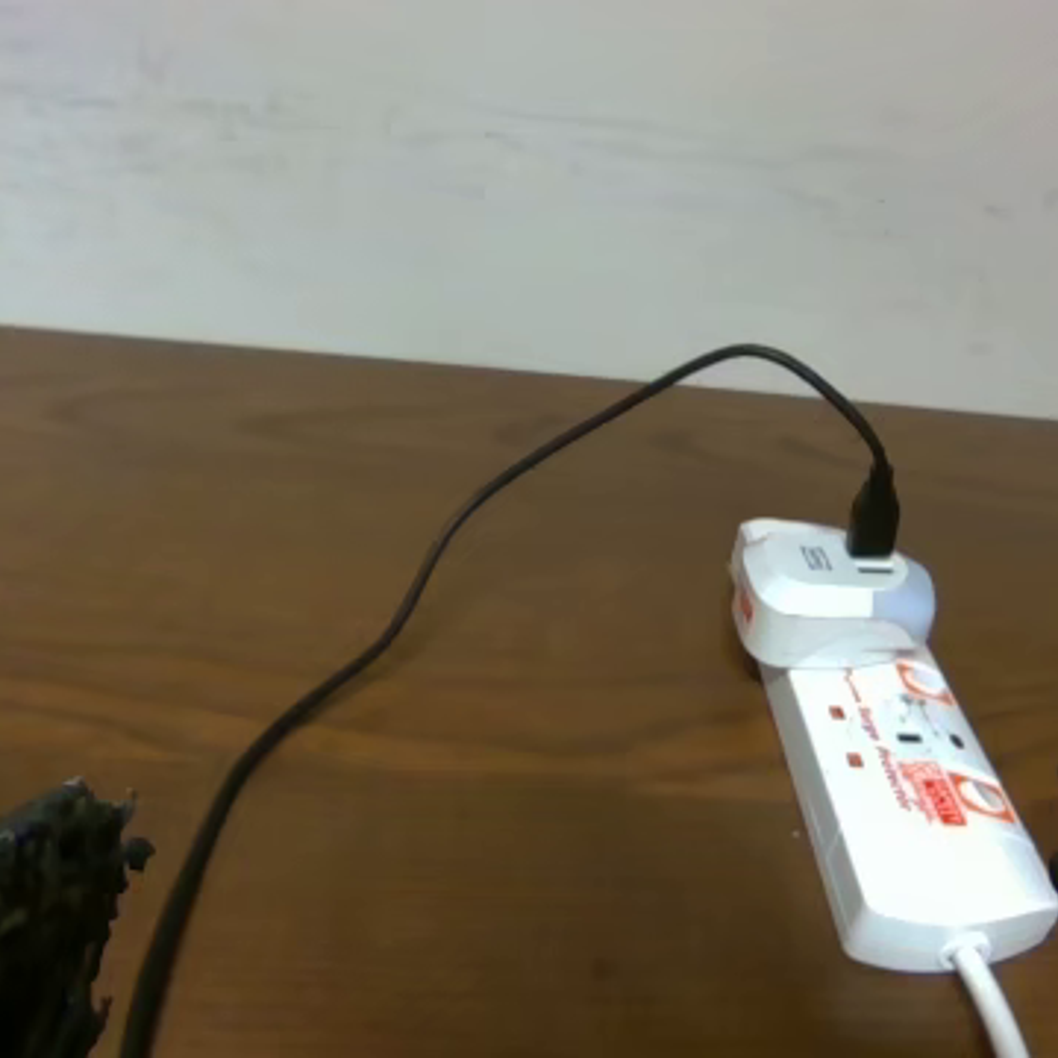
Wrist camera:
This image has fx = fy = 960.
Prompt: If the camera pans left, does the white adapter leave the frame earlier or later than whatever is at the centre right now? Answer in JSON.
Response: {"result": "earlier"}

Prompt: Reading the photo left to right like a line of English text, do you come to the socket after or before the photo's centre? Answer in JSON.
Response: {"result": "after"}

